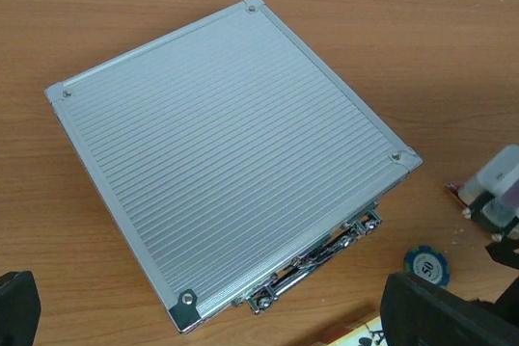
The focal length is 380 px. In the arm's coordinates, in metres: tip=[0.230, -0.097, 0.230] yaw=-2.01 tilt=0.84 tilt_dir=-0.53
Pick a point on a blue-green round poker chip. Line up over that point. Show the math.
Blue-green round poker chip: pixel (424, 261)
Where the gripper would land: (187, 308)
Error right in the picture ≈ 0.208 m
Error up in the picture ≈ 0.039 m
Picture right, in the arm's axes = (cos(yaw), sin(yaw)) = (cos(-2.01), sin(-2.01)) = (-0.425, -0.905)
Picture up, in the arm's axes = (-sin(yaw), cos(yaw)) = (0.905, -0.425)
Move = error right · picture right + error up · picture up = 0.208 · (-0.425, -0.905) + 0.039 · (0.905, -0.425) = (-0.053, -0.205) m
New position = tip + move = (0.230, -0.097) + (-0.053, -0.205) = (0.177, -0.302) m
Distance to move = √((-0.053)² + (-0.205)²) = 0.212 m
Lined up before moving (within 0.02 m)? 0.212 ≥ 0.02, so no
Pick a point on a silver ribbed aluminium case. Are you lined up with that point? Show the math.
Silver ribbed aluminium case: pixel (229, 152)
Where the gripper would land: (187, 308)
Error right in the picture ≈ 0.028 m
Error up in the picture ≈ 0.101 m
Picture right, in the arm's axes = (cos(yaw), sin(yaw)) = (cos(-2.01), sin(-2.01)) = (-0.425, -0.905)
Picture up, in the arm's axes = (-sin(yaw), cos(yaw)) = (0.905, -0.425)
Move = error right · picture right + error up · picture up = 0.028 · (-0.425, -0.905) + 0.101 · (0.905, -0.425) = (0.080, -0.068) m
New position = tip + move = (0.230, -0.097) + (0.080, -0.068) = (0.310, -0.165) m
Distance to move = √(0.080² + (-0.068)²) = 0.105 m
Lined up (within 0.02 m)? 0.105 ≥ 0.02, so no
